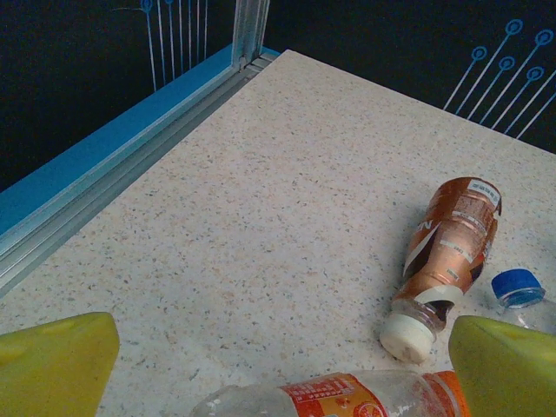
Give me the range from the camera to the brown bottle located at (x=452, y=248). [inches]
~9.7 in
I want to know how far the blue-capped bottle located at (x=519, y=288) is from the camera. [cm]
~24.7 cm
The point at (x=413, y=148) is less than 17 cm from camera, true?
no
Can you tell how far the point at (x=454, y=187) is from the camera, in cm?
~28.5 cm
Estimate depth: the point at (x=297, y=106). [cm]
~42.6 cm
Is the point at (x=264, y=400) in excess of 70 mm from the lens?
yes
